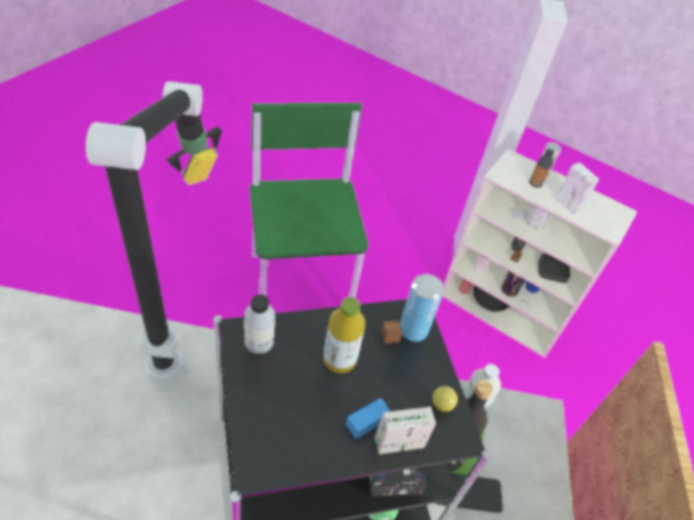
Question: Depth to the ball at (444, 398), please. Measure in centimeters. Number only.
Answer: 102.0

Question: Could you check which is nearer to the camera, the bottle at (259, 325) or pixel (173, 509)?
Answer: bottle at (259, 325)

Question: Is pixel (373, 377) more distant from the camera than 200cm? True or false?
Answer: false

Question: camera distance: the can at (420, 307) less than pixel (367, 293)? True or false?
Answer: true

Question: I need to know: is pixel (561, 185) over 100cm from the camera? True or false?
Answer: true

Question: Looking at this photo, would you say pixel (279, 452) is nearer to the camera than pixel (512, 403)? True or false?
Answer: true

